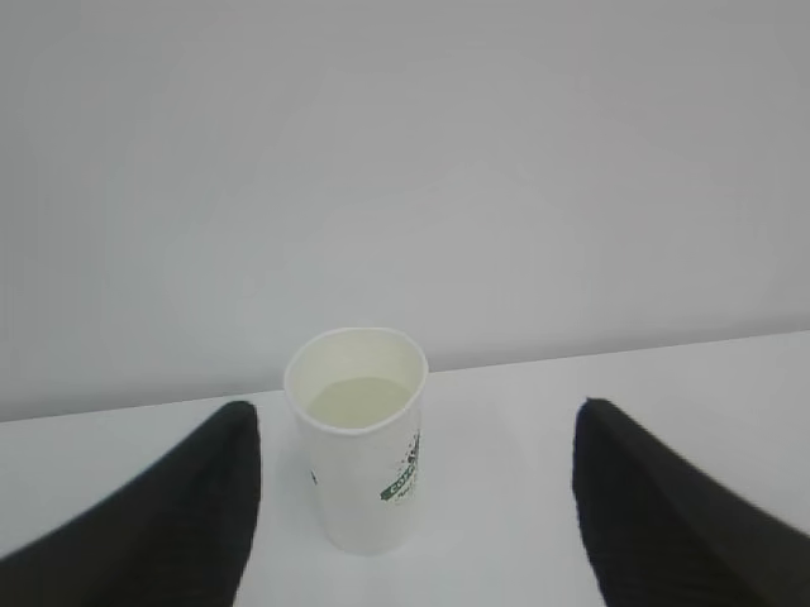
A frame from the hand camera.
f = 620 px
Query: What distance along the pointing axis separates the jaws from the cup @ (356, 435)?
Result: 6.1 inches
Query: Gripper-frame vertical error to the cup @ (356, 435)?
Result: down: 4.2 inches
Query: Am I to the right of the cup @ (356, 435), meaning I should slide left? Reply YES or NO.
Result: YES
